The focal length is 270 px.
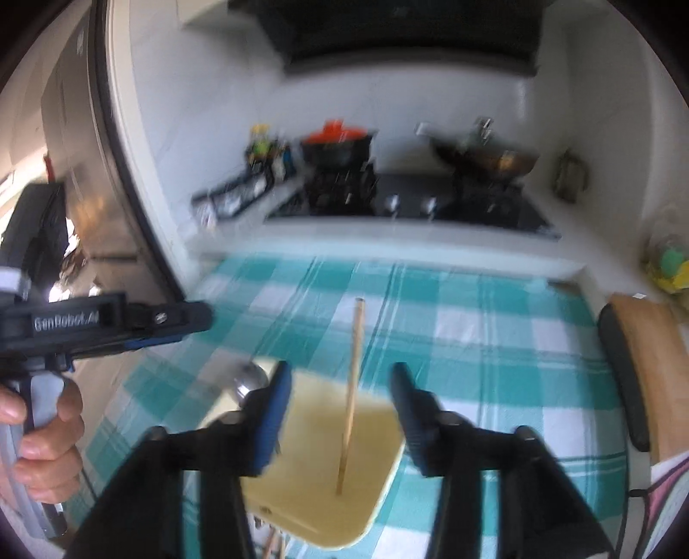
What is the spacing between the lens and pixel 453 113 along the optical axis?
70.8cm

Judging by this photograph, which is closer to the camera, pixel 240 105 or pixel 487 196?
pixel 487 196

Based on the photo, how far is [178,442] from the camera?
0.07m

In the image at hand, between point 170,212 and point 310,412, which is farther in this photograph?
point 170,212

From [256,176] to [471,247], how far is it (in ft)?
2.38

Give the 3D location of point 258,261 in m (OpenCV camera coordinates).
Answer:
(-0.197, -0.086, 0.616)

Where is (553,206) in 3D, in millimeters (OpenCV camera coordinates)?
(663, -282, 587)

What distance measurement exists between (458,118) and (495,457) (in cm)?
101.6

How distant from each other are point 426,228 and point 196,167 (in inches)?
27.50

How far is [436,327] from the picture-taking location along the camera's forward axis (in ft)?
1.31

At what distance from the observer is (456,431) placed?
0.07m

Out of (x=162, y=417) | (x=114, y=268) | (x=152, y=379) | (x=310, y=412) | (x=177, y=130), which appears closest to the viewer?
(x=310, y=412)

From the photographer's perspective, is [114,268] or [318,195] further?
[114,268]

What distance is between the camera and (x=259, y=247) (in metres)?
0.61

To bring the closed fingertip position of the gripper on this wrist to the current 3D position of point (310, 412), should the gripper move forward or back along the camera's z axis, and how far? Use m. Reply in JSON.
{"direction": "forward", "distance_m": 0.106}

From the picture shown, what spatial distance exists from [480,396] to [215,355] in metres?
0.42

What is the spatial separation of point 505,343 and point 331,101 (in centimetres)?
97.6

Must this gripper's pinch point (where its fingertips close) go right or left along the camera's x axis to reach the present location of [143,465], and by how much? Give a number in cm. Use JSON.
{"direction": "left", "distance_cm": 6.1}

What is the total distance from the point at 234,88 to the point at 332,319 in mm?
953

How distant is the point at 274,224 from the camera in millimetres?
645

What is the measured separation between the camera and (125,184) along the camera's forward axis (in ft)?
1.62

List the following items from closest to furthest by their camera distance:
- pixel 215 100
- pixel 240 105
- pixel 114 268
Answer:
pixel 215 100 < pixel 240 105 < pixel 114 268

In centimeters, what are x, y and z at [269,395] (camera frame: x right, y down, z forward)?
(-2.8, 3.8, 9.6)

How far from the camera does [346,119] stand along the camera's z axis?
841 millimetres

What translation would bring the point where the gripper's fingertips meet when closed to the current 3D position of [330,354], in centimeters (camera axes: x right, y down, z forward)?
(-1.5, 5.0, 26.1)

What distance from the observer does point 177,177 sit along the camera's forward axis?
0.61 metres

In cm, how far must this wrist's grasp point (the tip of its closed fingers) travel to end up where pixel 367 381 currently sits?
23.3
